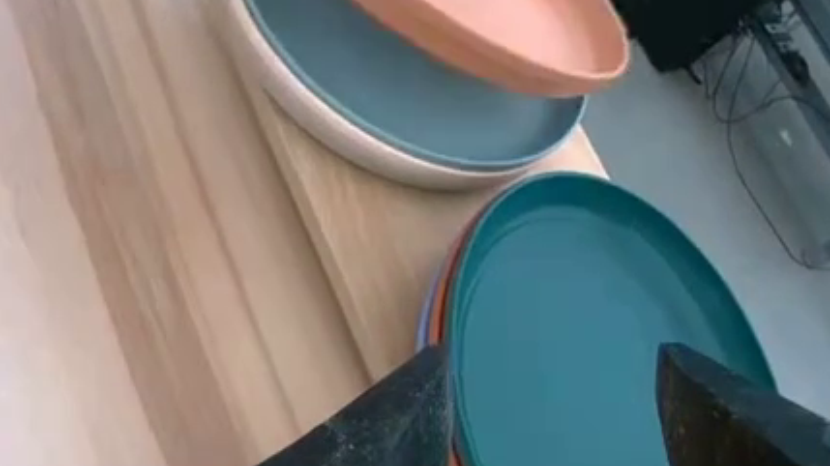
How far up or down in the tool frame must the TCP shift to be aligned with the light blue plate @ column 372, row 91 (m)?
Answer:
0.027 m up
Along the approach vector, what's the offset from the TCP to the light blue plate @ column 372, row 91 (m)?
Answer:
0.192 m
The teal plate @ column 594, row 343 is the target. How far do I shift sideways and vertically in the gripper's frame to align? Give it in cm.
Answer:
3.0 cm right, 7.9 cm down
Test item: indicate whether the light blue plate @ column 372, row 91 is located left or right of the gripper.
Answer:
left
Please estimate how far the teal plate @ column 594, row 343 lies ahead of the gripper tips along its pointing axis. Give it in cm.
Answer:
15.5 cm
